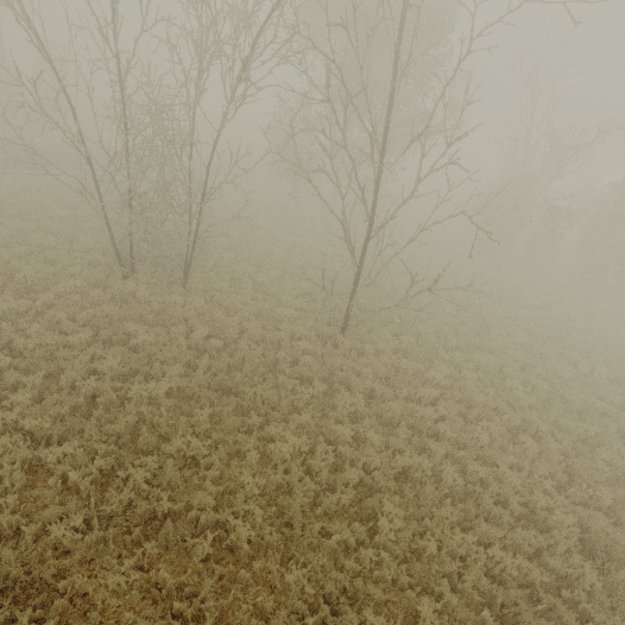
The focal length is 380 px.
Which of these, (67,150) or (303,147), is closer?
(303,147)

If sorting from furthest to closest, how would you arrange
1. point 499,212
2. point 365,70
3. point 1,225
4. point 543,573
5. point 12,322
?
1. point 499,212
2. point 365,70
3. point 1,225
4. point 12,322
5. point 543,573

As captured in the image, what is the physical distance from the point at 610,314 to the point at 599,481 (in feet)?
43.1

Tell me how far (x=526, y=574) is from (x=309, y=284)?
10923 millimetres

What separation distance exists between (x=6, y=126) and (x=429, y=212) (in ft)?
104

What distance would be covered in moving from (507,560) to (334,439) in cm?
395

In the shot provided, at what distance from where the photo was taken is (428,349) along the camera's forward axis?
1299 cm

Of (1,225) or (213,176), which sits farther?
(213,176)

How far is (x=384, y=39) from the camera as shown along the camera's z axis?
19.8m

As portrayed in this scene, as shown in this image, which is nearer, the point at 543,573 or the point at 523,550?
the point at 543,573

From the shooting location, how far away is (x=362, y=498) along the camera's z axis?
8.18 meters

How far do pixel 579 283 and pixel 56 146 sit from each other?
3338 centimetres

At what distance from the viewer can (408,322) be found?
15.1 m

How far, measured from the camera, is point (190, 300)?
40.5ft

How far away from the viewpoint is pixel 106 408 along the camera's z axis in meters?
8.60

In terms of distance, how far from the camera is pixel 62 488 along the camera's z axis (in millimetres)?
6911

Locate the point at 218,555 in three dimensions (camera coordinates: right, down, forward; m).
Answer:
(-1.64, 4.20, 6.60)

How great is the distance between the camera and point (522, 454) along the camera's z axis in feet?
32.5

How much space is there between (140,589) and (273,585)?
6.84 ft

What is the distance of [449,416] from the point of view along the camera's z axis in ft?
34.3

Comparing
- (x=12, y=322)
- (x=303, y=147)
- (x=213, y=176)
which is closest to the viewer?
(x=12, y=322)

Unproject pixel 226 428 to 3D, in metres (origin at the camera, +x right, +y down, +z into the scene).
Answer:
(-1.87, 2.49, 8.19)

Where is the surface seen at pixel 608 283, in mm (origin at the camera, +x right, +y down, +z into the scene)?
(18198, -1809, 23969)
